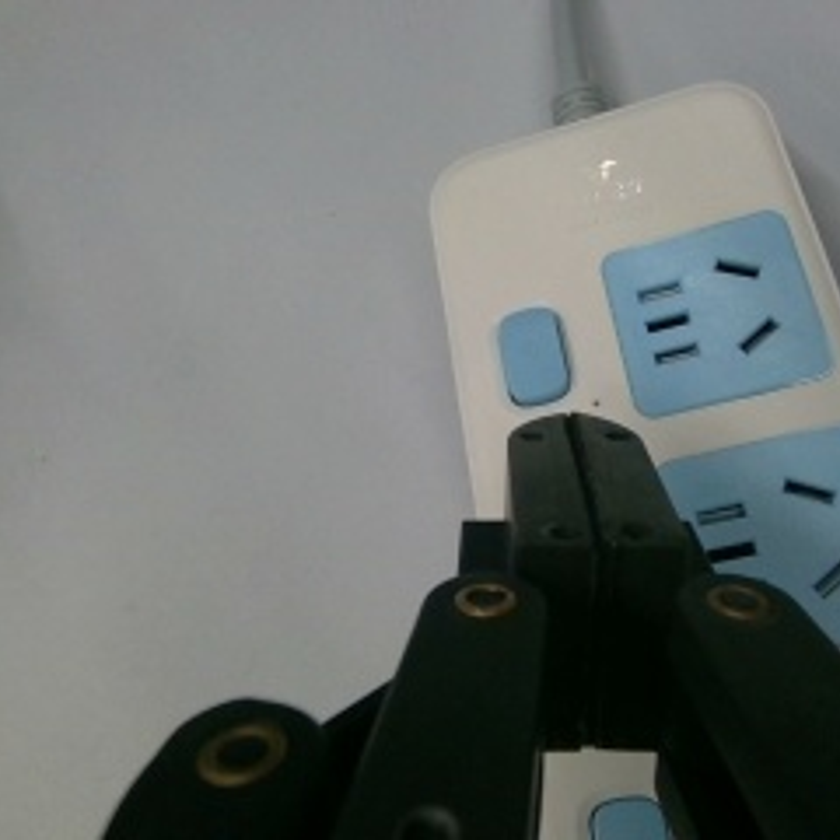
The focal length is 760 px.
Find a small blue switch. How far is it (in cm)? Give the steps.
Location: (533, 355)
Endpoints: (502, 362), (564, 351)
Size in the image = sqrt((564 - 502)^2 + (362 - 351)^2) = 63 px
Physical size: about 1.2 cm
Depth = focal length * physical size / size in the image = 760 * 1.2 / 63 = 14.5 cm
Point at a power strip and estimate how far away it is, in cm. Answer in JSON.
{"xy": [645, 309], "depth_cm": 13.8}
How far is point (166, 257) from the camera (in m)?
0.211
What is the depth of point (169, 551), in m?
0.182
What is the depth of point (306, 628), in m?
0.167
